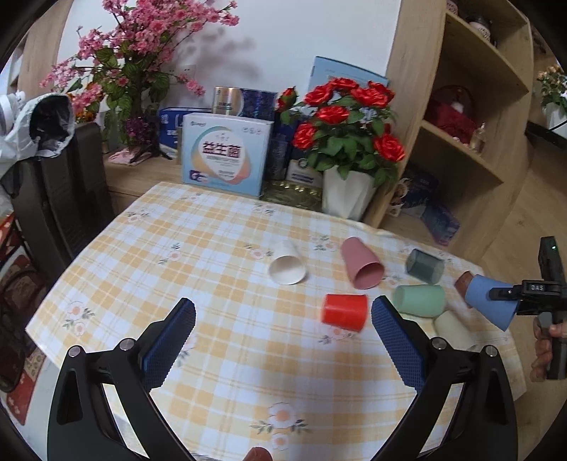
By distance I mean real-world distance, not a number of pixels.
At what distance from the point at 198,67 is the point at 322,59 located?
1.663 ft

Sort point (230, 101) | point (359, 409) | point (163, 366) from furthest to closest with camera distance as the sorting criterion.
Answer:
point (230, 101) → point (359, 409) → point (163, 366)

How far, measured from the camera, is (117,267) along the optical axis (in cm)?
32.2

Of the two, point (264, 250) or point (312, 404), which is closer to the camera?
point (312, 404)

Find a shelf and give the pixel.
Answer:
(472, 156)

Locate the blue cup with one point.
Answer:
(489, 301)

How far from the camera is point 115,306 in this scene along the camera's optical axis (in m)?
0.264

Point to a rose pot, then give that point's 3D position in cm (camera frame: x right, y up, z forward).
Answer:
(347, 199), at (17.7, 9.8, 56.6)

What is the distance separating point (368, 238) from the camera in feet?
1.838

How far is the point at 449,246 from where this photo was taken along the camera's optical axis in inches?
26.88

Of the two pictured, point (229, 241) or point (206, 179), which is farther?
point (206, 179)

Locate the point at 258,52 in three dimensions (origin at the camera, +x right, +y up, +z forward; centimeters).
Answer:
(-8.9, 70.4, 62.0)

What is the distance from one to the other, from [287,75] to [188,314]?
86.5 cm

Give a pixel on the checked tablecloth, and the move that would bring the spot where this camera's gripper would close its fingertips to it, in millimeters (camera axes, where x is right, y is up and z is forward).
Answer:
(198, 255), offset (-159, -4, 267)

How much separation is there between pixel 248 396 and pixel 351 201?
51.1cm

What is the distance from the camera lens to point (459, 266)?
56.2 centimetres

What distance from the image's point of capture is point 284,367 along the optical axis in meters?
0.264

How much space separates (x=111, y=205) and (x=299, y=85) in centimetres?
83.7

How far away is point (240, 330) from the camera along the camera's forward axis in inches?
11.74

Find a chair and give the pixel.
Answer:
(60, 199)

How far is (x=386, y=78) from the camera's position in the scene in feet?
1.812

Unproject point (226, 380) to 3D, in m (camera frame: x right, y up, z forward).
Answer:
(-0.072, -0.189, 0.232)
